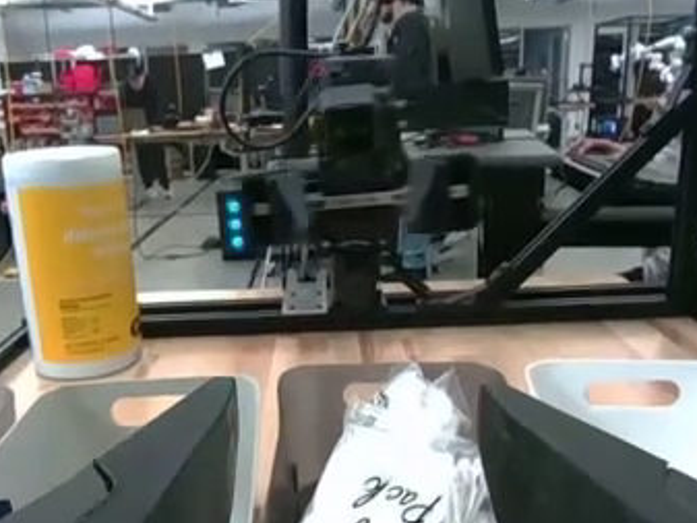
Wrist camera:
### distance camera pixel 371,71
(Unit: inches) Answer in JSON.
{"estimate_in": 22.9}

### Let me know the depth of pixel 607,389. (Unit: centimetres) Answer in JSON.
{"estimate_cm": 43.7}

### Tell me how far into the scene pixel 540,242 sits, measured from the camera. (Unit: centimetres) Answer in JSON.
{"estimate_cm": 72.5}

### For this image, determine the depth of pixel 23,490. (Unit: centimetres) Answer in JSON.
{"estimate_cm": 35.4}

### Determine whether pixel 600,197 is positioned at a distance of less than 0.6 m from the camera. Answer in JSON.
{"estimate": false}

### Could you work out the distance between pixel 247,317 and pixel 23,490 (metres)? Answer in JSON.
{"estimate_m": 0.388}

